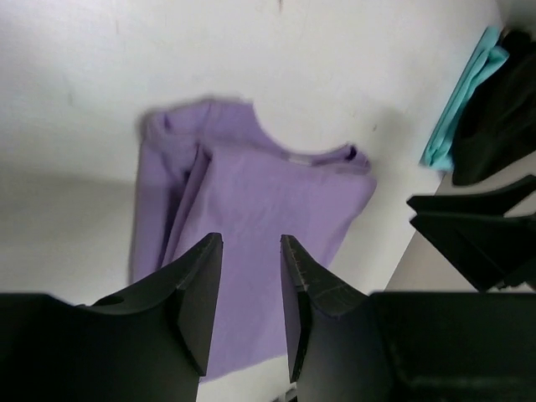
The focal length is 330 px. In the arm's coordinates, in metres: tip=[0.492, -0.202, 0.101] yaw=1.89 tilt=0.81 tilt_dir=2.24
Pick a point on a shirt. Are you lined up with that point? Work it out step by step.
Shirt: at (251, 209)
Spot straight below the gripper: (154, 172)
Gap right in the picture ≈ 0.062 m
Gap up in the picture ≈ -0.052 m
Picture right, in the arm's axes = (cos(yaw), sin(yaw)) = (cos(1.89), sin(1.89)) = (-0.314, 0.949)
Picture up, in the arm's axes = (-sin(yaw), cos(yaw)) = (-0.949, -0.314)
Move = gap right × picture right + gap up × picture up = 0.062 × (-0.314, 0.949) + (-0.052) × (-0.949, -0.314) = (0.030, 0.075) m
Target = tip + move = (0.492, -0.202) + (0.030, 0.075) = (0.522, -0.127) m
Distance to move = √(0.030² + 0.075²) = 0.081 m
Lined up (within 0.02 m)? 0.081 ≥ 0.02, so no
